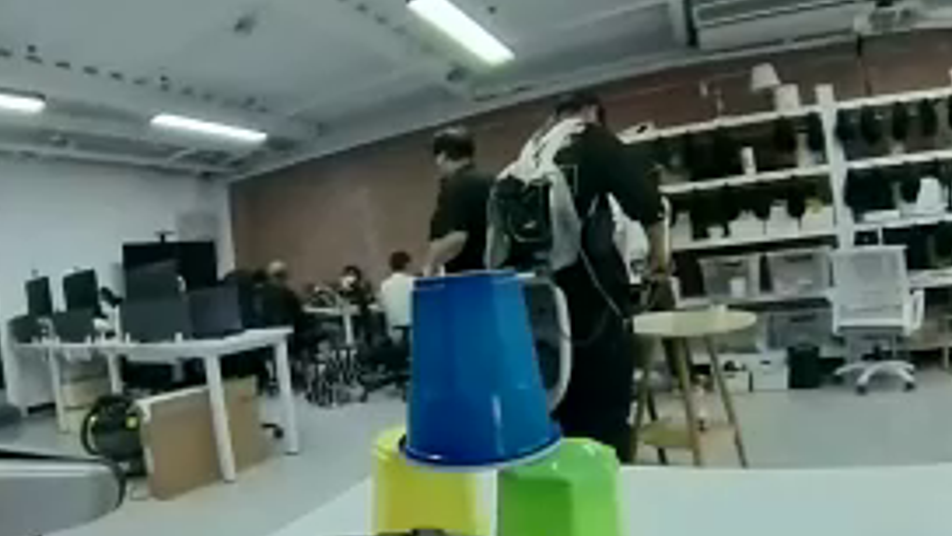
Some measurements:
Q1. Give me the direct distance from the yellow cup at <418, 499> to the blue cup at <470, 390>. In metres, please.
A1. 0.065

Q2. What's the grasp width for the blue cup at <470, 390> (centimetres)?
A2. 5.3

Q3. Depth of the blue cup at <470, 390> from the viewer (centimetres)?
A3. 20.4

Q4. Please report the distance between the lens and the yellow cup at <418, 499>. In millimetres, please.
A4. 230

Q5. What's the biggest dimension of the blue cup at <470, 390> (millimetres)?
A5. 76

